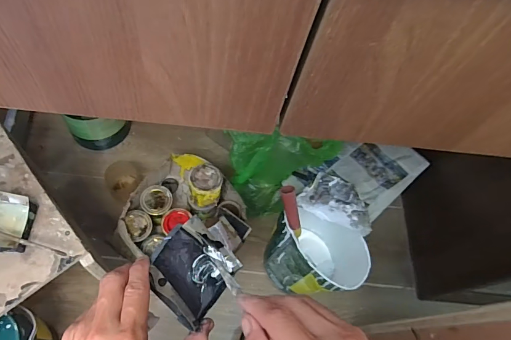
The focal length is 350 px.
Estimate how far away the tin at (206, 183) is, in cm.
76.0
